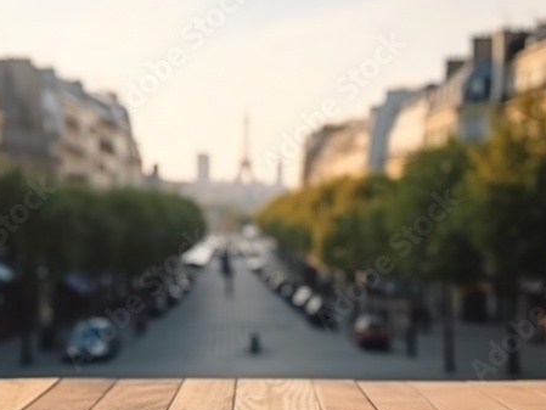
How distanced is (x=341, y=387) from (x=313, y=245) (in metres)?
59.9

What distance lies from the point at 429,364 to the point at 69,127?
160ft

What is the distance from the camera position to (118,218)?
5120 centimetres

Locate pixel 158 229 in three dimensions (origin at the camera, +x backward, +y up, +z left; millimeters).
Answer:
(-60767, -1540, 7197)

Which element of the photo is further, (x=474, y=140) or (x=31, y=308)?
(x=474, y=140)

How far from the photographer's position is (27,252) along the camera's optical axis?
127 feet

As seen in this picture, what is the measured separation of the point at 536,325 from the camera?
4889 centimetres

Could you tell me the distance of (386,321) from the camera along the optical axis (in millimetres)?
44748

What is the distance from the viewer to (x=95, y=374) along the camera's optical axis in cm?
3188

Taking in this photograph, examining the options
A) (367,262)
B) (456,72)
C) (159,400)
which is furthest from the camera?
(456,72)

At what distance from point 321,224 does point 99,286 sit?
1400cm

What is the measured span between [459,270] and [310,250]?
119 ft

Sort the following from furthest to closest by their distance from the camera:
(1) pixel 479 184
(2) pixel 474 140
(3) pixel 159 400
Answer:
(2) pixel 474 140
(1) pixel 479 184
(3) pixel 159 400

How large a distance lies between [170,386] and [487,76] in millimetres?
58071

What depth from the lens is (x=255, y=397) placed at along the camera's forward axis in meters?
3.41

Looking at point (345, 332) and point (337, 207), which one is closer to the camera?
point (345, 332)

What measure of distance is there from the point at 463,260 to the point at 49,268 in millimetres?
16667

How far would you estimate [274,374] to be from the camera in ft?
105

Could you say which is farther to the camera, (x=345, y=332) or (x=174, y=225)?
(x=174, y=225)

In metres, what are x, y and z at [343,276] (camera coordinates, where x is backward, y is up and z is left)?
(-59.11, -4.39, -4.30)

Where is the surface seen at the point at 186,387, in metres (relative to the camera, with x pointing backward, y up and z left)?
(-3.63, -0.69, 0.33)

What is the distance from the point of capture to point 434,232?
37233 mm

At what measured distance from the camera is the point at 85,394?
3523 millimetres
